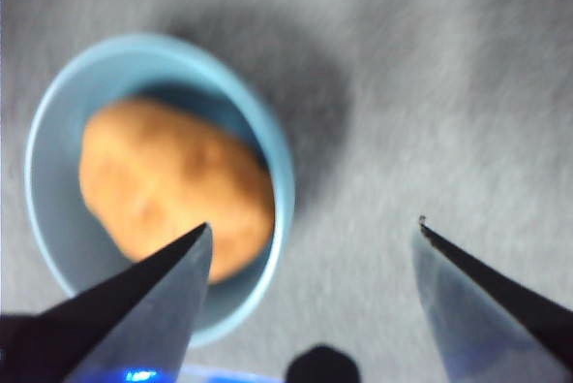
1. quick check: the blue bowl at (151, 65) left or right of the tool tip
Left.
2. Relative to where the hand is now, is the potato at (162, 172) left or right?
Left.
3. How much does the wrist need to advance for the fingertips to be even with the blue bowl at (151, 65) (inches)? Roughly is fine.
3 in.
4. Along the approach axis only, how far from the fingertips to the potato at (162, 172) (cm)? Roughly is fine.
4 cm.
